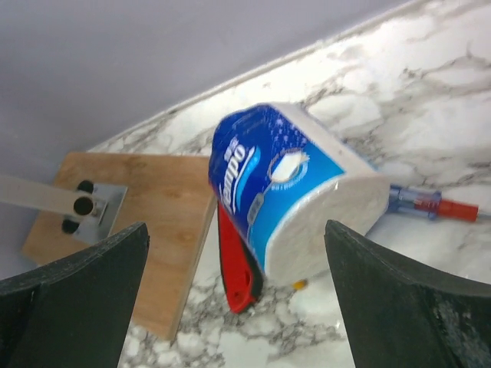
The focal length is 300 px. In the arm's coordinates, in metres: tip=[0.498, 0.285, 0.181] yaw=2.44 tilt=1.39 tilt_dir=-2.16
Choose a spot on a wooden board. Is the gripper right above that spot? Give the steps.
Wooden board: pixel (169, 195)
Where the gripper would land: (292, 254)
Offset right in the image ≈ -0.204 m
Offset up in the image ≈ 0.129 m
Image right, in the arm's axes = (cos(yaw), sin(yaw)) = (cos(2.44), sin(2.44)) = (-0.764, 0.645)
Image up, in the arm's axes = (-sin(yaw), cos(yaw)) = (-0.645, -0.764)
Move = offset right × image right + offset up × image up = -0.204 × (-0.764, 0.645) + 0.129 × (-0.645, -0.764) = (0.073, -0.230) m
Target = tip + move = (0.498, 0.285) + (0.073, -0.230) = (0.571, 0.055) m
Distance to move = √(0.073² + (-0.230)²) = 0.241 m
Lined up (within 0.02 m)? 0.241 ≥ 0.02, so no
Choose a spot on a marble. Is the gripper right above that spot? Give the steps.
Marble: pixel (400, 87)
Where the gripper would land: (292, 254)
Offset right in the image ≈ 0.094 m
Offset up in the image ≈ 0.175 m
Image right, in the arm's axes = (cos(yaw), sin(yaw)) = (cos(2.44), sin(2.44)) = (-0.764, 0.645)
Image up, in the arm's axes = (-sin(yaw), cos(yaw)) = (-0.645, -0.764)
Move = offset right × image right + offset up × image up = 0.094 × (-0.764, 0.645) + 0.175 × (-0.645, -0.764) = (-0.185, -0.073) m
Target = tip + move = (0.498, 0.285) + (-0.185, -0.073) = (0.313, 0.212) m
Distance to move = √((-0.185)² + (-0.073)²) = 0.199 m
Lined up (within 0.02 m)? 0.199 ≥ 0.02, so no
